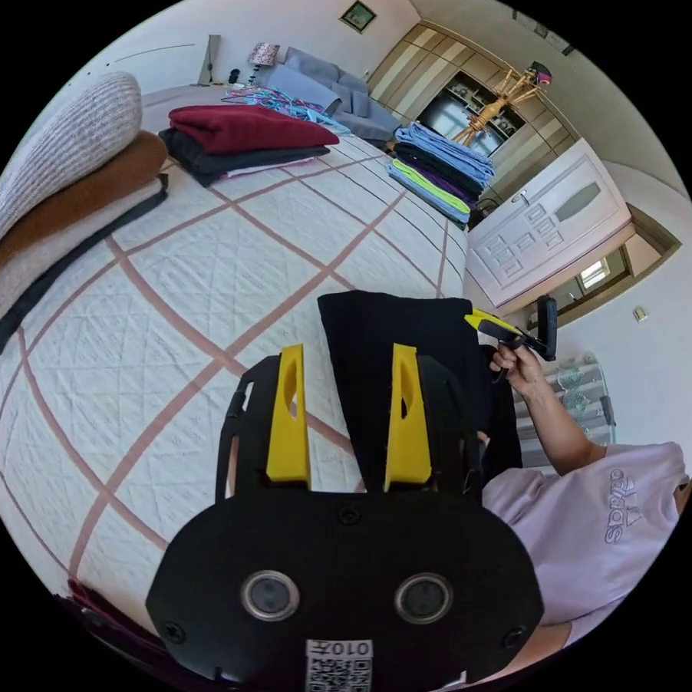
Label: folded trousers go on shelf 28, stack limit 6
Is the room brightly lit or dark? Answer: Brightly lit
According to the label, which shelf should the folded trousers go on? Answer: Shelf 28
Next, the distance between point (271,420) and point (193,456). (Unit: inches) Answer: 6.9 in
Order point (271,420) and the quilted bed @ (222,273) by distance to the camera: which is closest? Answer: point (271,420)
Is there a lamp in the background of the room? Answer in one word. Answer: Yes
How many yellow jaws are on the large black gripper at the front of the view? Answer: There are two yellow jaws.
